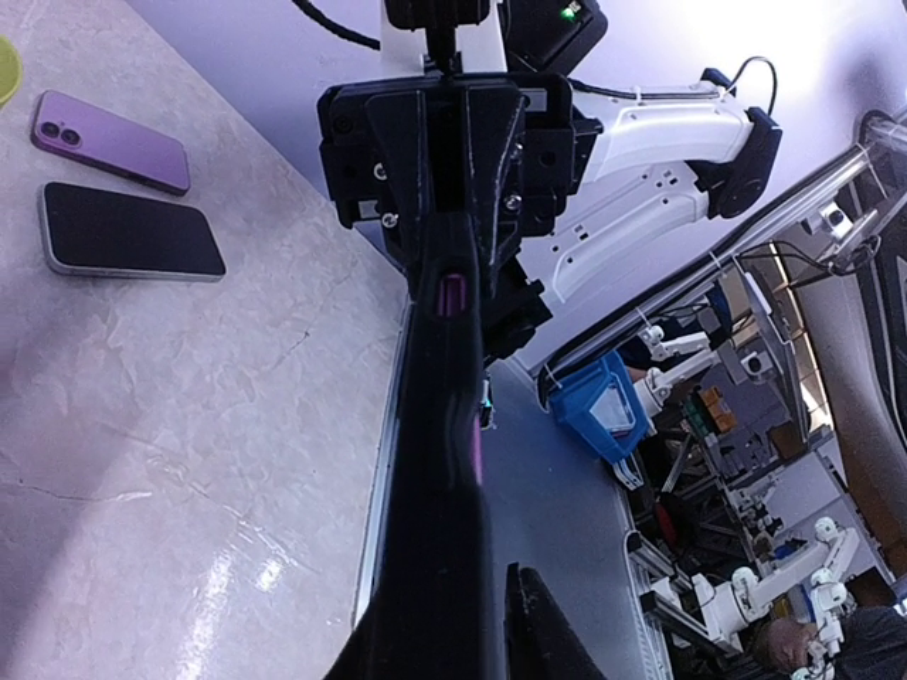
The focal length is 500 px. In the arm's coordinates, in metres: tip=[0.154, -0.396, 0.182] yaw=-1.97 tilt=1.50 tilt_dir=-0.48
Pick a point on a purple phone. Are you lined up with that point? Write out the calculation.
Purple phone: at (77, 131)
Spot straight below the gripper: below the image
Gap right in the image ≈ -0.247 m
Gap up in the image ≈ 0.267 m
Image right, in the arm's axes = (cos(yaw), sin(yaw)) = (cos(-1.97), sin(-1.97)) = (-0.389, -0.921)
Image up, in the arm's axes = (-sin(yaw), cos(yaw)) = (0.921, -0.389)
Move = gap right * image right + gap up * image up = -0.247 * (-0.389, -0.921) + 0.267 * (0.921, -0.389) = (0.342, 0.124) m
Goal = tip + move = (0.154, -0.396) + (0.342, 0.124) = (0.496, -0.272) m
Length of the move = sqrt(0.342^2 + 0.124^2) = 0.364 m
Lined up (within 0.02 m)? 0.364 >= 0.02, so no
